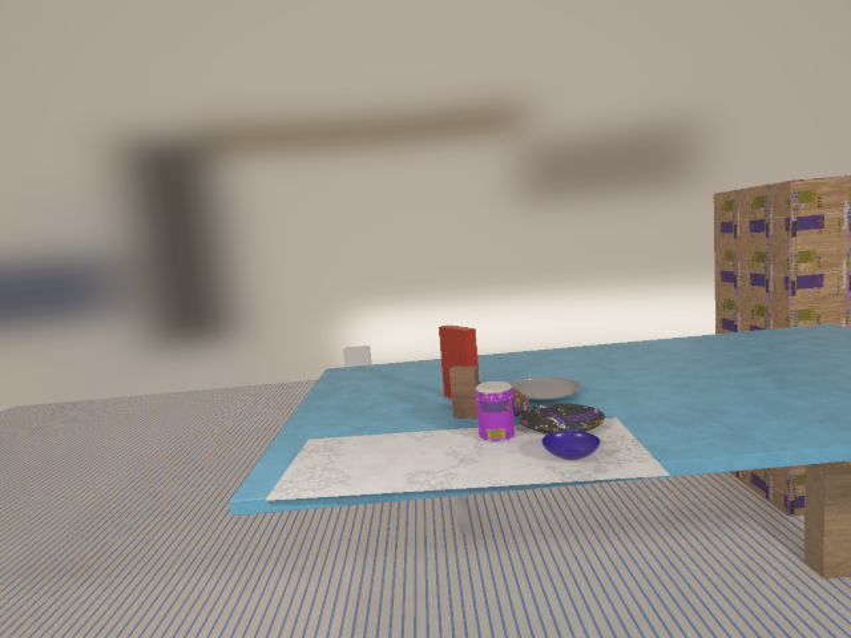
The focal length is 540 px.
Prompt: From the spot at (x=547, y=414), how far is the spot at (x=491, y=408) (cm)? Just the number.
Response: 20.9

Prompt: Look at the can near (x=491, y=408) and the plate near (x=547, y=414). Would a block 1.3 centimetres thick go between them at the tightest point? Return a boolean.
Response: true

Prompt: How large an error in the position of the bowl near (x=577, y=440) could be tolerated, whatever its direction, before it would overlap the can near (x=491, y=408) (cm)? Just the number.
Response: 8.7

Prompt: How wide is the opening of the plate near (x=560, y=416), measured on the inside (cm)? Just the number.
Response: 17.7

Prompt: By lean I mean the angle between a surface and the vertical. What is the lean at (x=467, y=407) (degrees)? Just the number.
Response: 0

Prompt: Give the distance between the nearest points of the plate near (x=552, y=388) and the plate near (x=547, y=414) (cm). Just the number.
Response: 4.9

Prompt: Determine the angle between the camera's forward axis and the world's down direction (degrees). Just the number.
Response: 82

